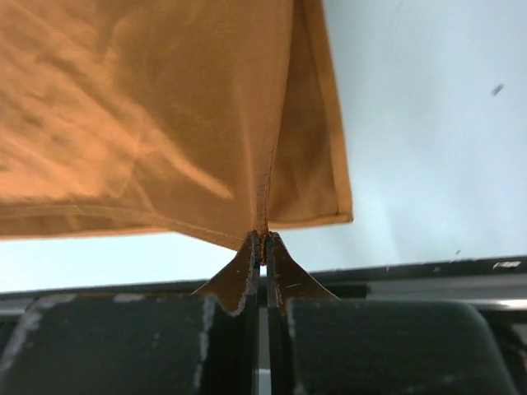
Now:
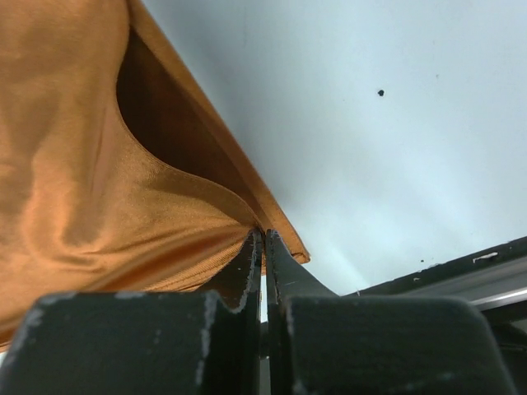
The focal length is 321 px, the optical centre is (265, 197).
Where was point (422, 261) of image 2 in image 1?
[458, 252]
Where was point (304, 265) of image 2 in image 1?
[349, 228]
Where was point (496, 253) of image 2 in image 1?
[518, 264]
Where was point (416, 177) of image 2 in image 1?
[490, 174]
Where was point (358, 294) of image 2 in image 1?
[386, 269]
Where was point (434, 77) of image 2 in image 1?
out of view
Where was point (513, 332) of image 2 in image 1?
[513, 334]
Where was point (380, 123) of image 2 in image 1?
[483, 114]
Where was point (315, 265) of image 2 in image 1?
[360, 231]
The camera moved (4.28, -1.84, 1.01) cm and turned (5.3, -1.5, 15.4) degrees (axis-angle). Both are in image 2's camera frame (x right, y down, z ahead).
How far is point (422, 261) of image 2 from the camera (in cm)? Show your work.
Match in image 1: (458, 252)
Lens distortion: small
Without the rotation = (458, 252) rotated by (-5.3, 1.5, -15.4) degrees = (484, 227)
Parallax in x = 484 - 422 = 62 px
Pixels from centre = 484 - 265 = 219 px
Depth = (focal length × move right - pixels from centre × move ahead) / parallax = (321 × 4.28 - 219 × 1.01) / 62 = (1373.88 - 221.19) / 62 = 1152.69 / 62 = 18.6 cm
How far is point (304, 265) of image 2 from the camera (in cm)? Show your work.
Match in image 1: (349, 228)
Lens distortion: small
Without the rotation = (349, 228) rotated by (-5.3, 1.5, -15.4) degrees = (368, 233)
Parallax in x = 368 - 304 = 64 px
Pixels from centre = 368 - 265 = 103 px
Depth = (focal length × move right - pixels from centre × move ahead) / parallax = (321 × 4.28 - 103 × 1.01) / 64 = (1373.88 - 104.03) / 64 = 1269.85 / 64 = 19.8 cm
